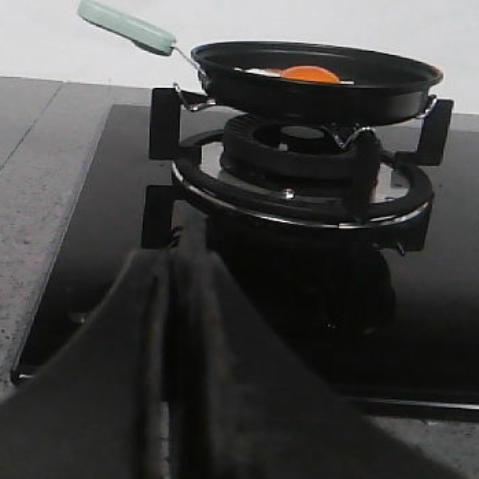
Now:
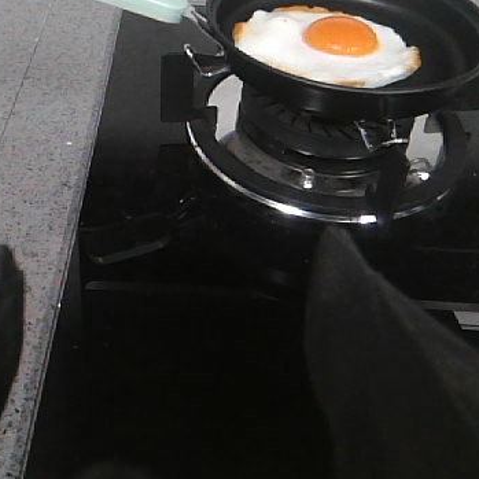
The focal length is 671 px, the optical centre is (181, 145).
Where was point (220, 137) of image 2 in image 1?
[205, 171]
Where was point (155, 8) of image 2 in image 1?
[149, 36]
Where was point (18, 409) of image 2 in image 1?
[9, 337]
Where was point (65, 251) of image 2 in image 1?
[57, 240]
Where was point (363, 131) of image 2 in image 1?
[335, 135]
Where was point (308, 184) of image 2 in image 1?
[288, 196]
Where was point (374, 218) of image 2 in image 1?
[352, 223]
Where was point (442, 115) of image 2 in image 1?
[406, 168]
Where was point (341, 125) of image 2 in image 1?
[315, 146]
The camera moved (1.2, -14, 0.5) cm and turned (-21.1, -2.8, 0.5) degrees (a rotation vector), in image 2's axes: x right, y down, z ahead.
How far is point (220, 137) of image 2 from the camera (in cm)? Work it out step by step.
Same point in image 1: (205, 171)
Lens distortion: small
With the camera's turn undone = (205, 171) rotated by (21.1, 2.8, -0.5) degrees = (240, -85)
Disparity in y = -85 - 137 = -222 px
Pixels from centre = -85 - 145 = -230 px
Depth = (focal length × move down - pixels from centre × move ahead) / disparity = (671 × (-14) - (-230) × 0.5) / (-222) = (-9394 - (-115)) / (-222) = -9279 / (-222) = 41.8 cm
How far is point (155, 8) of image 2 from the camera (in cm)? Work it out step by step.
Same point in image 1: (149, 36)
Lens distortion: small
With the camera's turn undone = (149, 36) rotated by (21.1, 2.8, -0.5) degrees = (178, -247)
Disparity in y = -247 - 8 = -255 px
Pixels from centre = -247 - 145 = -392 px
Depth = (focal length × move down - pixels from centre × move ahead) / disparity = (671 × (-14) - (-392) × 0.5) / (-255) = (-9394 - (-196)) / (-255) = -9198 / (-255) = 36.1 cm
